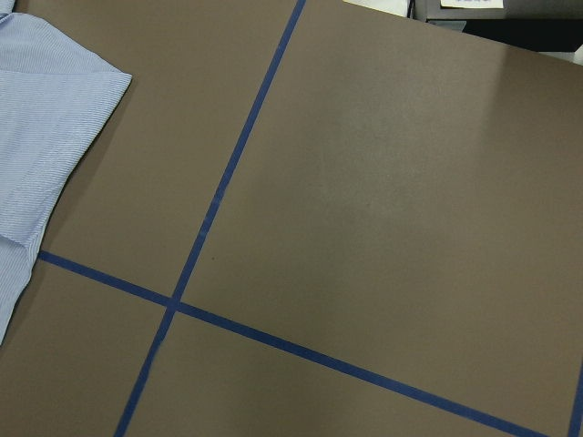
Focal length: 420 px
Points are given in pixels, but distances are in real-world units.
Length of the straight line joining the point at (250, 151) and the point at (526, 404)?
Estimated: 37.3 cm.
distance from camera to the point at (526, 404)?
The point at (526, 404) sits about 39.4 cm away.
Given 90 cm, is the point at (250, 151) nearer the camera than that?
Yes.
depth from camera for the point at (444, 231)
It's about 43.7 cm away.
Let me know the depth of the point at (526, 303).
I'd estimate 41.6 cm.
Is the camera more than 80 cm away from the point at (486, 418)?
No.
